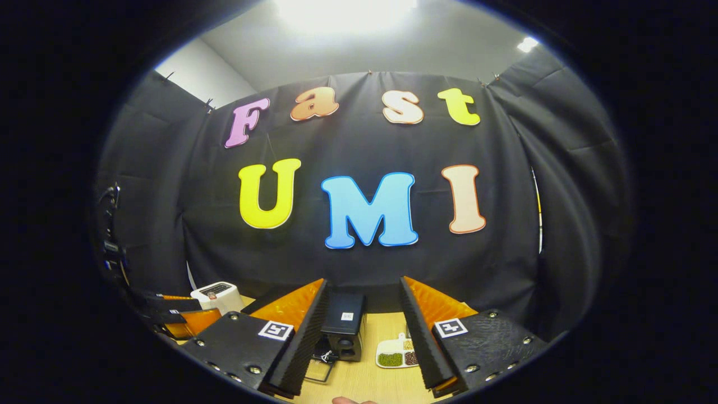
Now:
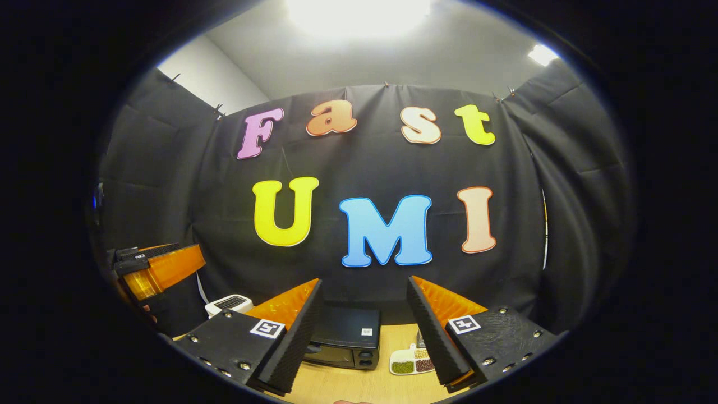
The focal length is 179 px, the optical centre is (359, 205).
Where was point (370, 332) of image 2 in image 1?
[351, 317]
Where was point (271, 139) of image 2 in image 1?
[257, 127]
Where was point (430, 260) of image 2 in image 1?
[416, 240]
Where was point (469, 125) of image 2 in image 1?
[452, 107]
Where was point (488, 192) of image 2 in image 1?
[474, 170]
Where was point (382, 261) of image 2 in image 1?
[366, 242]
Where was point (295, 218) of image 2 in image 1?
[278, 199]
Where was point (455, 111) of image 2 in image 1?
[438, 94]
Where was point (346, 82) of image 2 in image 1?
[331, 73]
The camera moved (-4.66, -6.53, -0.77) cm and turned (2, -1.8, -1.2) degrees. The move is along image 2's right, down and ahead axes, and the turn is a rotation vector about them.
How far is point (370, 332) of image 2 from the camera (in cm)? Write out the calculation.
In image 1: (351, 317)
Lens distortion: too large to triangulate
Estimated depth ~ 38.5 cm
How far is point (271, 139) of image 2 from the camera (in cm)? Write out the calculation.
In image 1: (257, 127)
Lens distortion: too large to triangulate
Estimated depth ~ 75.2 cm
